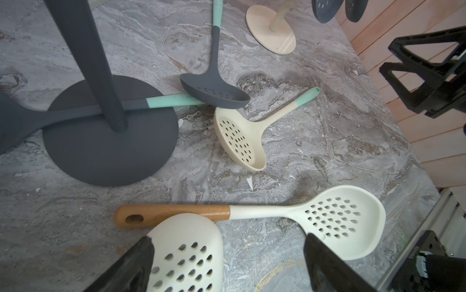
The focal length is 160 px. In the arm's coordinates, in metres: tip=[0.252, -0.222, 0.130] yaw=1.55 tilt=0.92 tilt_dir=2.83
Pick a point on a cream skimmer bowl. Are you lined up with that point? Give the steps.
Cream skimmer bowl: pixel (187, 253)
Spot straight below the gripper: (199, 233)
Offset right in the picture ≈ -0.013 m
Offset up in the picture ≈ -0.015 m
Picture right, in the arm's axes = (cos(yaw), sin(yaw)) = (cos(1.55), sin(1.55)) = (0.021, 1.000)
Picture up, in the arm's axes = (-sin(yaw), cos(yaw)) = (-1.000, 0.021)
Move = offset right * picture right + offset up * picture up = -0.013 * (0.021, 1.000) + (-0.015) * (-1.000, 0.021) = (0.015, -0.013) m
New position = tip + move = (0.252, -0.222) + (0.015, -0.013) = (0.267, -0.235) m
Length of the move = sqrt(0.015^2 + (-0.013)^2) = 0.01985 m
Lined up (within 0.02 m)? 0.01985 < 0.02, so yes
